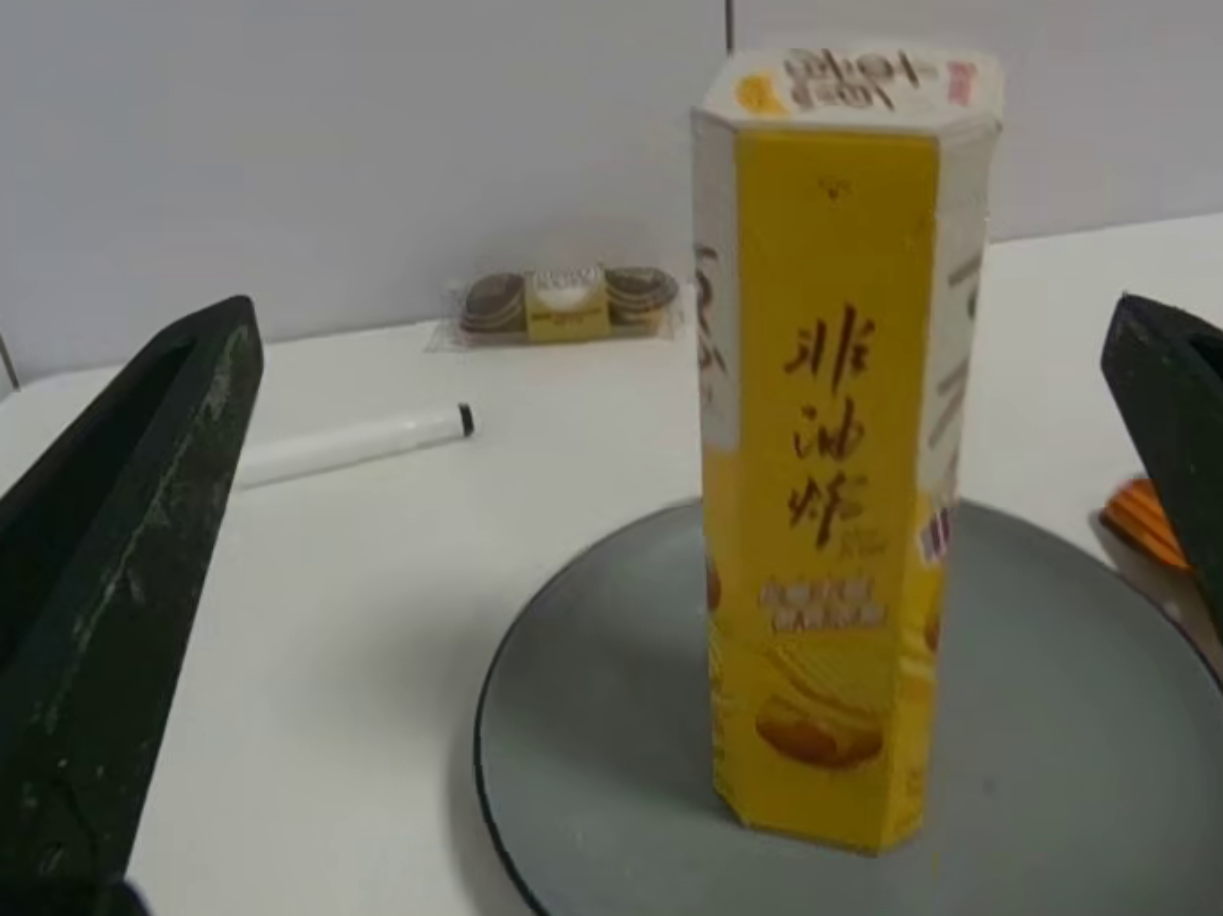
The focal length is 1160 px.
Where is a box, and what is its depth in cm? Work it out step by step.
Pixel: (838, 459)
Endpoints: (701, 428), (961, 457)
Size in the image = √((961 - 701)² + (457 - 428)²) = 262 px
Physical size ≈ 5.7 cm
Depth = focal length × physical size / size in the image = 1160 × 5.7 / 262 = 25.2 cm
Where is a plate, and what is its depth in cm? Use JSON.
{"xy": [1110, 780], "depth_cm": 32.9}
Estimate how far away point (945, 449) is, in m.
0.251
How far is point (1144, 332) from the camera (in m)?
0.113
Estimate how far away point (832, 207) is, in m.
0.221
